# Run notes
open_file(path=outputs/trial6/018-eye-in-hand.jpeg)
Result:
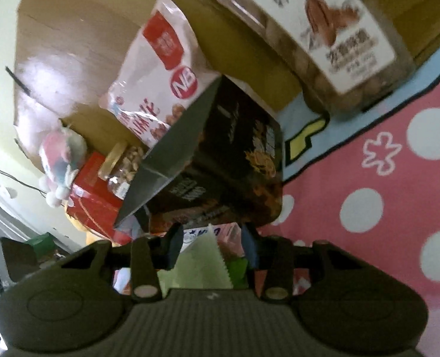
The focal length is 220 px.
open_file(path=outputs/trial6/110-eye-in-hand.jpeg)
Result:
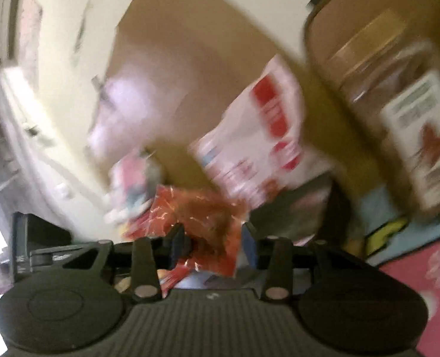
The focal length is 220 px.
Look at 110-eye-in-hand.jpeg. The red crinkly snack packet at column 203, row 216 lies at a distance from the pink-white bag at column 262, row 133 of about 20 cm.
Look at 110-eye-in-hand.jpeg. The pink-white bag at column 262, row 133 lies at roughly 32 cm from the camera.
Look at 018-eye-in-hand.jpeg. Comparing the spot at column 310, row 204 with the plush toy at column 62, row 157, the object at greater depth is the plush toy at column 62, row 157.
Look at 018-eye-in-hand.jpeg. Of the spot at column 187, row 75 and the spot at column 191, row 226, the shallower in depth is the spot at column 191, row 226.
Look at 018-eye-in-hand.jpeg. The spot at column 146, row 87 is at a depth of 29 cm.
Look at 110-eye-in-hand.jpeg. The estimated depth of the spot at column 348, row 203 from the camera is 22 cm.
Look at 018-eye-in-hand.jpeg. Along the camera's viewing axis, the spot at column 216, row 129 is 16 cm out.
